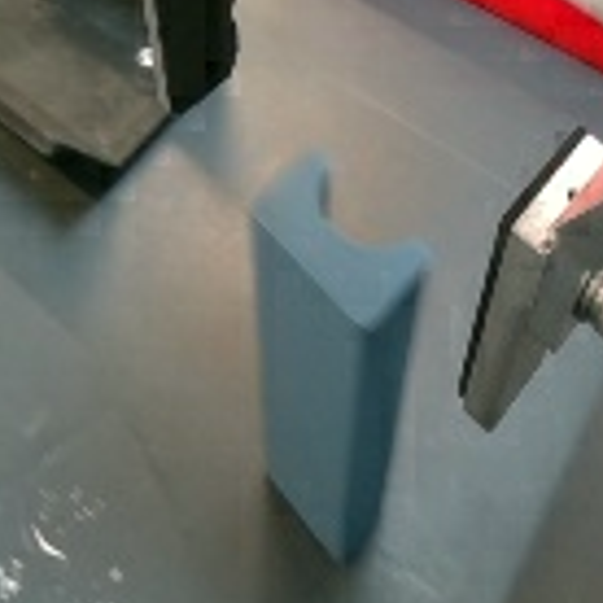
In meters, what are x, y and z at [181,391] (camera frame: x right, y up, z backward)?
(-0.045, -0.025, -0.255)

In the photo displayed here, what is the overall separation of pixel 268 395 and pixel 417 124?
0.526 feet

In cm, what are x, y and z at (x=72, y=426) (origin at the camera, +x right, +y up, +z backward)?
(-8.4, -3.4, -24.8)

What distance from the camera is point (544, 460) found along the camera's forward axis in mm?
243

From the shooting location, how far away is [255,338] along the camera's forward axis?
0.874ft

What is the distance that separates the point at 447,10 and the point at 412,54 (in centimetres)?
3.5

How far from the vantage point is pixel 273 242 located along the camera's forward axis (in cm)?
15.9

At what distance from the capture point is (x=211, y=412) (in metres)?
0.25

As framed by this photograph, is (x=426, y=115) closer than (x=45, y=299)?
No

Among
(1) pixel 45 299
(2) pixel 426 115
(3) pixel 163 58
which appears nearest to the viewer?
(3) pixel 163 58

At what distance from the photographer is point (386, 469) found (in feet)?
0.68

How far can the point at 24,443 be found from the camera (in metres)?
0.24

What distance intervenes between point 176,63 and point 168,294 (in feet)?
0.47

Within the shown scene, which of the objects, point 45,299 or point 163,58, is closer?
point 163,58

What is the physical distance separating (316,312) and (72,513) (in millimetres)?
123

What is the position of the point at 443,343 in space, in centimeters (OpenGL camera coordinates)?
(5.5, -1.2, -26.6)

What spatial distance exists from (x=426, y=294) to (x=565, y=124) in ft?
0.35

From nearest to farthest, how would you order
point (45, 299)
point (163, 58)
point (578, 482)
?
point (163, 58) → point (578, 482) → point (45, 299)

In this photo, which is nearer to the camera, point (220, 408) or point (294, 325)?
point (294, 325)

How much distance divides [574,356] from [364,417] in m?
0.13

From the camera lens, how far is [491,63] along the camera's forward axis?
0.34 metres

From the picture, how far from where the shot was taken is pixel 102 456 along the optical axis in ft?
0.80

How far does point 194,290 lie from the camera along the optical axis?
278mm
